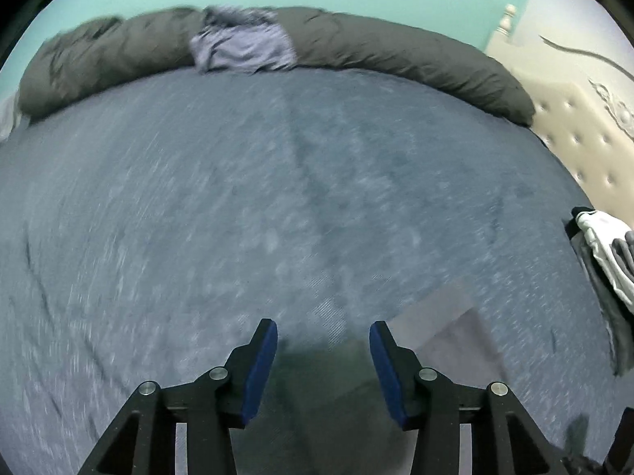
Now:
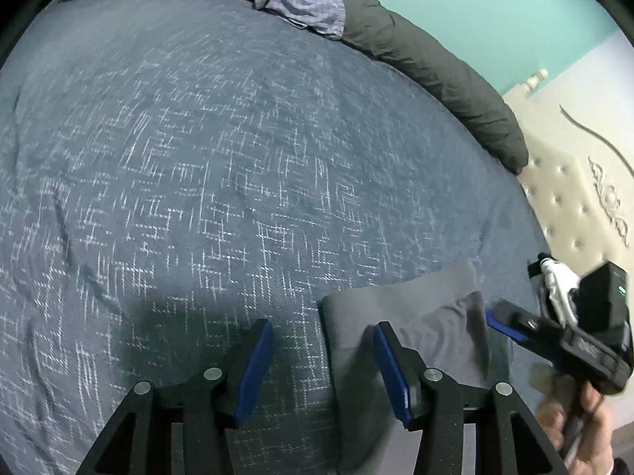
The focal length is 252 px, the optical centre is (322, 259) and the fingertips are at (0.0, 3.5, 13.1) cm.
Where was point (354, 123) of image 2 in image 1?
[313, 165]
